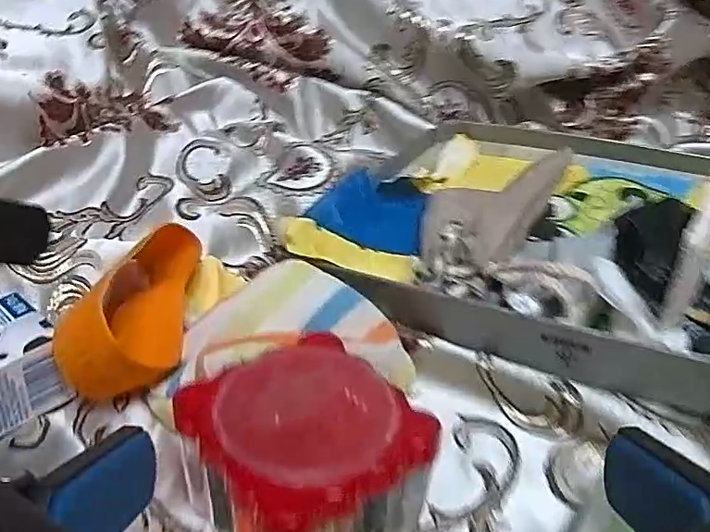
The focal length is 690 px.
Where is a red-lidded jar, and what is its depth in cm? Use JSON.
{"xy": [318, 457], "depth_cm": 23.8}
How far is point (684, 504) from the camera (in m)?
0.094
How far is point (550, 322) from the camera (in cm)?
32.6
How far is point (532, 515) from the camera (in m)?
0.294
